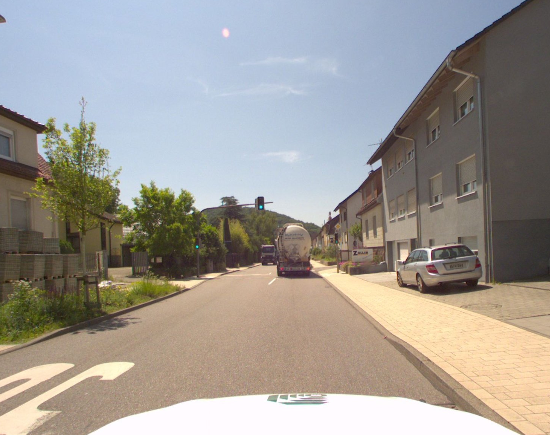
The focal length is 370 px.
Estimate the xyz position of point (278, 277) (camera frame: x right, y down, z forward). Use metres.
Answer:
(0.31, 4.39, 26.57)

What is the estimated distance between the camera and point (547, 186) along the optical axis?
11133 mm

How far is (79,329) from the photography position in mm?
8074

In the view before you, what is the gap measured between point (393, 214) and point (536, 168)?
1256 centimetres

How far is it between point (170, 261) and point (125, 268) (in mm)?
8509

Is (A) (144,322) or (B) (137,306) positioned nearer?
(A) (144,322)

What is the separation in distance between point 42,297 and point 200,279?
18697 millimetres

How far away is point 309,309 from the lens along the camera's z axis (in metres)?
10.0

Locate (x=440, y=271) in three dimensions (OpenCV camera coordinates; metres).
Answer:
(4.93, 1.58, 10.52)

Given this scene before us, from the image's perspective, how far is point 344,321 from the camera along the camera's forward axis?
8210 mm

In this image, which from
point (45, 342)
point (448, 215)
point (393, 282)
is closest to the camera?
point (45, 342)

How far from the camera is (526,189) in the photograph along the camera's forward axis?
36.7 feet

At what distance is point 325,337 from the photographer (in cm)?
661

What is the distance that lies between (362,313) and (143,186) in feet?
79.5

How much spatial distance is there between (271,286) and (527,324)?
1347 centimetres

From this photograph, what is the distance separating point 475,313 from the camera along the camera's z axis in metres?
7.05

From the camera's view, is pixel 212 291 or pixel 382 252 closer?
pixel 212 291

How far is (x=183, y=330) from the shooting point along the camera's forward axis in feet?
24.9

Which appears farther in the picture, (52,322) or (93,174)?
(93,174)

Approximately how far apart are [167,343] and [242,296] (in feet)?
24.7

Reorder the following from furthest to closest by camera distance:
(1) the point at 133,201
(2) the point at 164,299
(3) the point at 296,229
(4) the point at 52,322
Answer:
(1) the point at 133,201
(3) the point at 296,229
(2) the point at 164,299
(4) the point at 52,322

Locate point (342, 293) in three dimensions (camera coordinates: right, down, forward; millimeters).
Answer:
(2640, 2944, 13986)

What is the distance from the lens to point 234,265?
49427 millimetres
